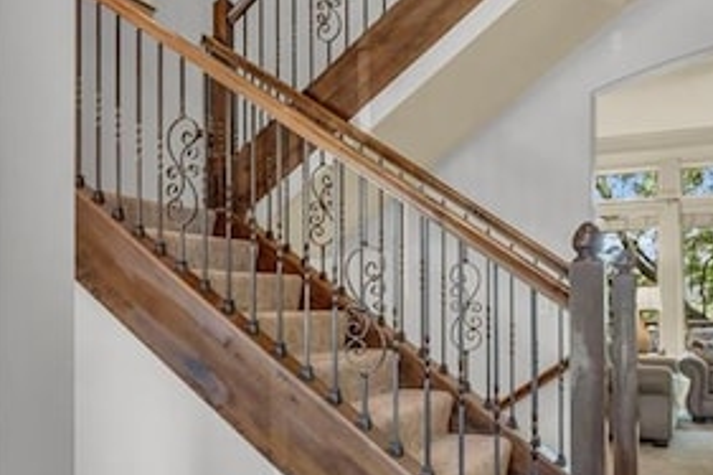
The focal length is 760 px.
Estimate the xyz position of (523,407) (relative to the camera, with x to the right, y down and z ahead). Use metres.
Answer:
(1.00, 1.06, 4.80)

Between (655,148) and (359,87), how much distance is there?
628 cm

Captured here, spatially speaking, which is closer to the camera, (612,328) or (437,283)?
(612,328)

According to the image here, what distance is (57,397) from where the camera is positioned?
123cm

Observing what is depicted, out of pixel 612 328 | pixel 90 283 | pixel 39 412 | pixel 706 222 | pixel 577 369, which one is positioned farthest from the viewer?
pixel 706 222

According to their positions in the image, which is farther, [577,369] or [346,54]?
[346,54]

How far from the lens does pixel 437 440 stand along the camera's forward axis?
308cm

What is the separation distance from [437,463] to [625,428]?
3.57 feet

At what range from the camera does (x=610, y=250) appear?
4.17m

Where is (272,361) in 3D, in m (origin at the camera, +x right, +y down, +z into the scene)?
(-0.29, 0.42, 2.52)

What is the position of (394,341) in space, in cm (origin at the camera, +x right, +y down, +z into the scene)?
(15, 45, 329)

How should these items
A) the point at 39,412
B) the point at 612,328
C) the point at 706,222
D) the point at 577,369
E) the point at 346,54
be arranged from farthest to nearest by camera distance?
the point at 706,222
the point at 346,54
the point at 612,328
the point at 577,369
the point at 39,412

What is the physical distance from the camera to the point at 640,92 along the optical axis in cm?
788

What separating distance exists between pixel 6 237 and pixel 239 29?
4477 millimetres

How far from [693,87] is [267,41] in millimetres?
4549

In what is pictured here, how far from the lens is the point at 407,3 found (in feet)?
13.8

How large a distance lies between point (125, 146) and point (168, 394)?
270 cm

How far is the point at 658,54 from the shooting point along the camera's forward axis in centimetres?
476

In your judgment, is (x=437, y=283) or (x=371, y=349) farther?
(x=437, y=283)

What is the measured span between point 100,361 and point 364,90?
7.22 ft

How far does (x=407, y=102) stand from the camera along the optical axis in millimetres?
4246

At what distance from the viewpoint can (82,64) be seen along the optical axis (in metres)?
4.72

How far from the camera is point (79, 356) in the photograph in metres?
2.88
